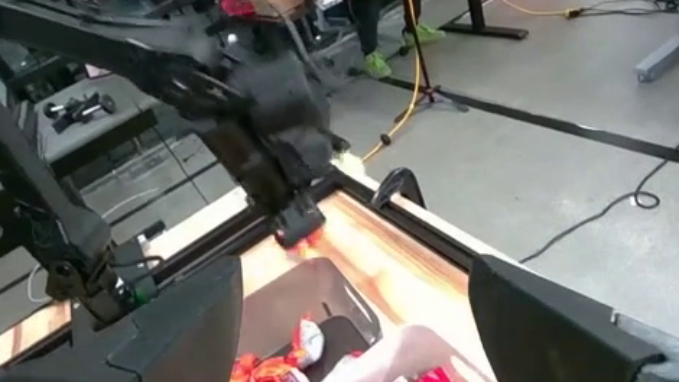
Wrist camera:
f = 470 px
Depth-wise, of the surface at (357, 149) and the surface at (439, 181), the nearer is the surface at (439, 181).
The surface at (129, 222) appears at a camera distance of 2.77 m.
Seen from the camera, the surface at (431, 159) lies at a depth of 2.27 m.
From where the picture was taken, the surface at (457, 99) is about 2.64 m away.
